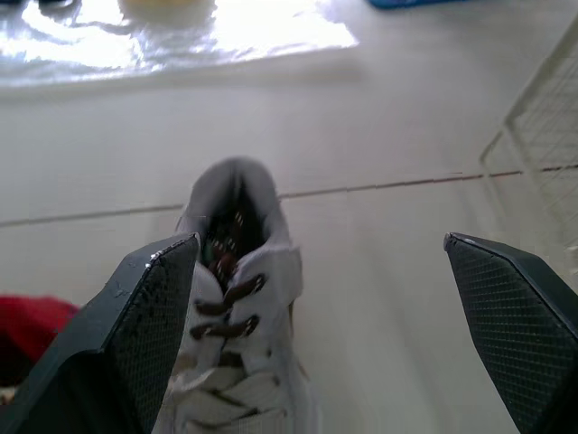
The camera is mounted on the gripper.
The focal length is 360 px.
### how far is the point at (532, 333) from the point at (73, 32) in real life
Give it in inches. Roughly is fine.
The actual distance between the point at (73, 32) and the point at (532, 333) is close to 16 in.

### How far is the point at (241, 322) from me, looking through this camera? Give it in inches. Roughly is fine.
The point at (241, 322) has a depth from the camera of 6 in.

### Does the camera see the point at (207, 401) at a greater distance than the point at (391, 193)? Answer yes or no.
No

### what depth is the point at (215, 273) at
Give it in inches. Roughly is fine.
The point at (215, 273) lies at roughly 6 in from the camera.

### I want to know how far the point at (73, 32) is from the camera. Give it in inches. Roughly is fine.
The range from the camera to the point at (73, 32) is 13 in.

